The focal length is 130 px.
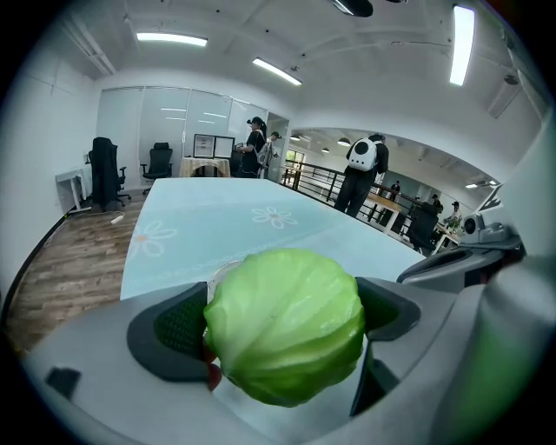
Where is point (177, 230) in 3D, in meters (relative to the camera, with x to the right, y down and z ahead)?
(-0.240, 0.025, 0.264)

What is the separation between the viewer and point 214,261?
21.9 centimetres

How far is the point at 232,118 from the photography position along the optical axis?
2845 millimetres

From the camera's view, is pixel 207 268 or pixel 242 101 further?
pixel 242 101

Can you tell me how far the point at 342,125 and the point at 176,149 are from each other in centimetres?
404.3

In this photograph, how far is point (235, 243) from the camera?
0.909ft

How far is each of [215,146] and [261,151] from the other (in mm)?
1185

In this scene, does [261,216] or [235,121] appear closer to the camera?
[261,216]

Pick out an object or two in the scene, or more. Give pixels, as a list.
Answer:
- pale green cabbage (286, 322)

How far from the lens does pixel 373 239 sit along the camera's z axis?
425 mm

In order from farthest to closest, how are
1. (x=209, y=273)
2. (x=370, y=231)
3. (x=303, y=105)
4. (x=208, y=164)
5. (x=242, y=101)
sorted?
(x=303, y=105)
(x=242, y=101)
(x=208, y=164)
(x=370, y=231)
(x=209, y=273)

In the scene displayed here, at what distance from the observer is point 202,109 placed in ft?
7.48

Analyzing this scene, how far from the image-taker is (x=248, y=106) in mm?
2901

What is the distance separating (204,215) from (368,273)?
1.495 feet

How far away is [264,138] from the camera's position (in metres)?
1.86

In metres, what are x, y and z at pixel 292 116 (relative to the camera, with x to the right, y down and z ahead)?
(0.422, -3.487, 3.760)

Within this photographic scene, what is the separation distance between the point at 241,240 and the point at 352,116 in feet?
12.75

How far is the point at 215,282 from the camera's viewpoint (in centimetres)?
16.0
